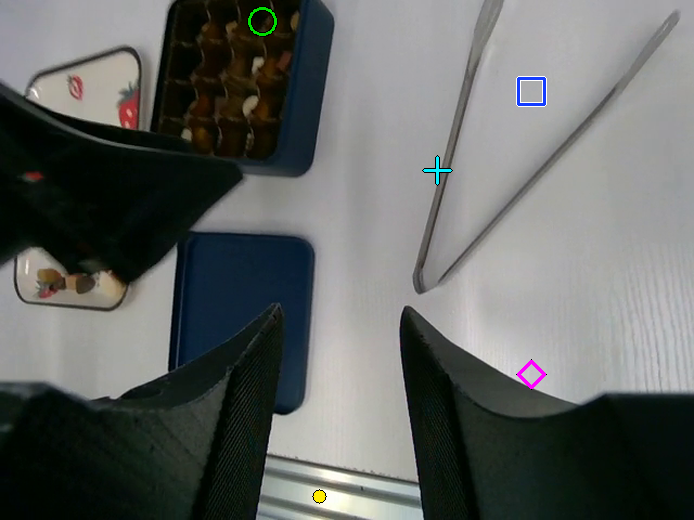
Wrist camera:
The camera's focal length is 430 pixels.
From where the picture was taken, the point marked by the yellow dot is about 42.0cm away.
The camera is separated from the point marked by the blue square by 35.5cm.
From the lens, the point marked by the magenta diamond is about 34.4cm away.
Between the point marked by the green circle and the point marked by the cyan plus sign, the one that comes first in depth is the point marked by the cyan plus sign.
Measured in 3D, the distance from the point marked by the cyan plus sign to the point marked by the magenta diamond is 19.2cm.
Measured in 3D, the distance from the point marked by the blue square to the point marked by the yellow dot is 42.5cm.
